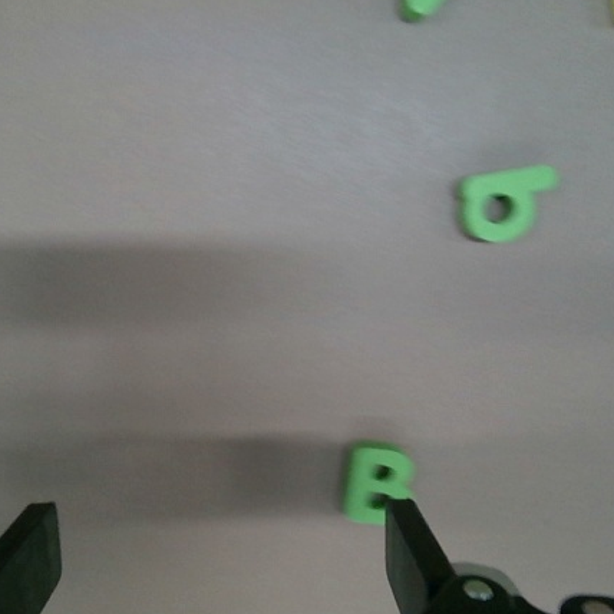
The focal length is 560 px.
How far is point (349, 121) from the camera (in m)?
0.193
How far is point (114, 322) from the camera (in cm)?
20.1
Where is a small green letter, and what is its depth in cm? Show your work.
Position in the image: (379, 474)
Edges: (372, 523), (385, 444)
Span in the image = √((385 − 372)² + (523 − 444)²) = 80 px
Actual span ≈ 3.2 cm
Distance from the camera = focal length × actual span ÷ span in the image = 560 × 3.2 ÷ 80 = 22.4 cm
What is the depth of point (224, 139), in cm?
19.2
